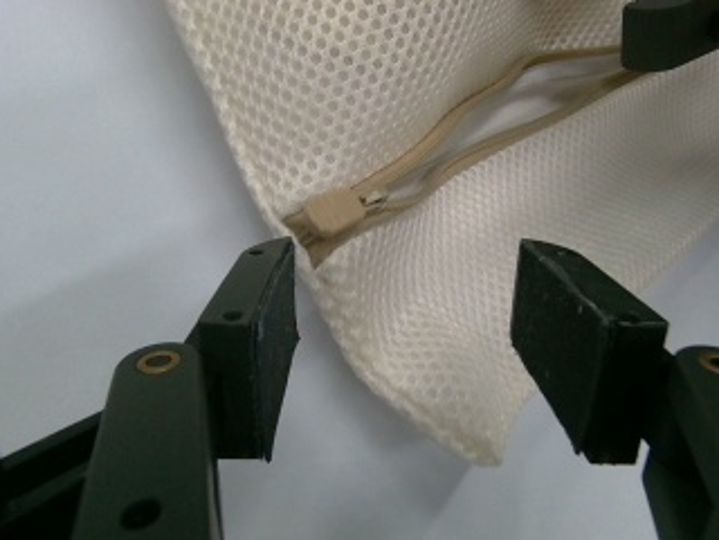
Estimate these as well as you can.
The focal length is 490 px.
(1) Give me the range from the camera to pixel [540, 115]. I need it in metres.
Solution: 0.194 m from the camera.
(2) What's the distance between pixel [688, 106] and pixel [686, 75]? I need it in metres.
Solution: approx 0.014 m
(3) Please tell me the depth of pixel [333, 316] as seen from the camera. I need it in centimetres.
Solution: I'd estimate 12.0 cm.
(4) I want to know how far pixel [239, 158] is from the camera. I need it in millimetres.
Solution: It's roughly 121 mm from the lens.
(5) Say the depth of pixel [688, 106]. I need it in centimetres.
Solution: Around 21.8 cm.
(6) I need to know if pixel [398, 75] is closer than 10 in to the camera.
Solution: yes
